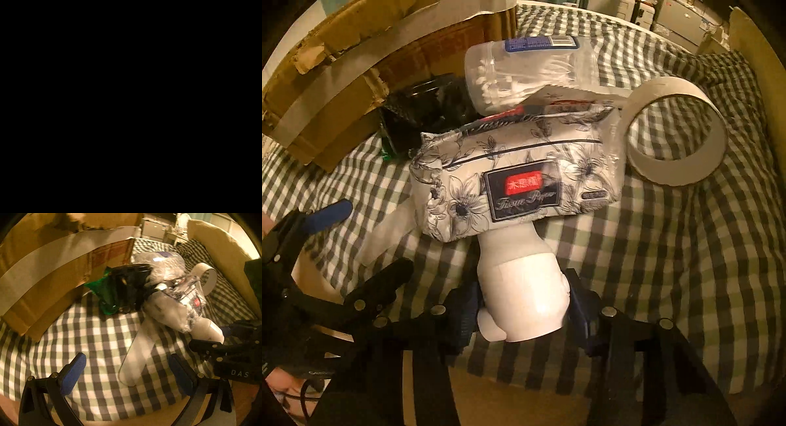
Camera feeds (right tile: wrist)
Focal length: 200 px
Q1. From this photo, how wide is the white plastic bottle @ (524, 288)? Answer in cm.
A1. 4.2 cm

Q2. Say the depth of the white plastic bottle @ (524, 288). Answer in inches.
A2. 3.2 in

